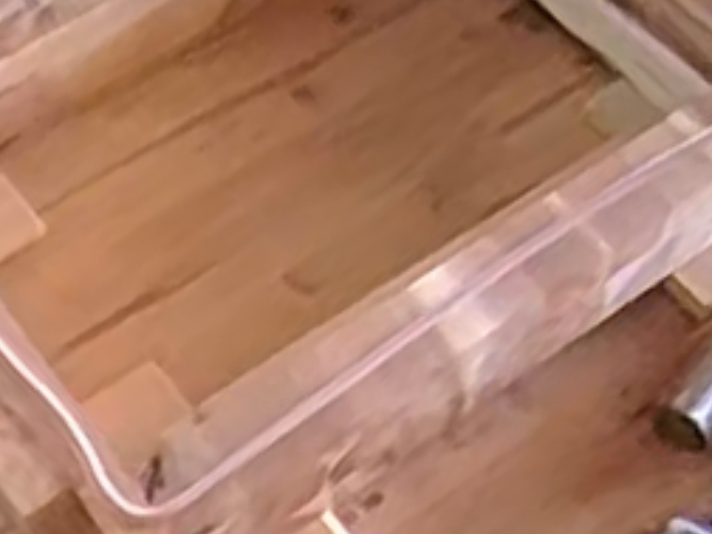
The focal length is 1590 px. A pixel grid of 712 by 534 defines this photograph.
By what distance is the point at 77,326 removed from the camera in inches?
31.76

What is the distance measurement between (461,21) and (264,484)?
0.351 metres

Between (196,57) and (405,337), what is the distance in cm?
28.6

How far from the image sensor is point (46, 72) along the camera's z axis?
2.785 feet

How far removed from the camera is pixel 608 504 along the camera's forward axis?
28.71 inches

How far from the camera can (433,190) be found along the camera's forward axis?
0.883m

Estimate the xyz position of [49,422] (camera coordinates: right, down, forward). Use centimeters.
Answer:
(-13.1, 6.6, 67.6)

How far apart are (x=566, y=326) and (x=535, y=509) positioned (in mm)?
86

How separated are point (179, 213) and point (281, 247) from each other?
0.061m

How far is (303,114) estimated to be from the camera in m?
0.908

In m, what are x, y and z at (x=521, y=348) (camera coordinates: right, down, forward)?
(0.075, 0.037, 0.724)

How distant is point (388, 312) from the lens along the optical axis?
68.9cm

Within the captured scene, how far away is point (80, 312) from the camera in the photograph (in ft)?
2.665

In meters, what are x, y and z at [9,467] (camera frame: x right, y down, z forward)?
(-0.147, 0.085, 0.674)

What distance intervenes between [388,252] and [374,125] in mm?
81

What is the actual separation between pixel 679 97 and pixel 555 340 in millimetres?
163

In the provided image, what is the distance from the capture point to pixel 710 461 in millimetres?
724

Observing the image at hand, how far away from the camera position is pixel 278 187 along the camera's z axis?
88.9cm
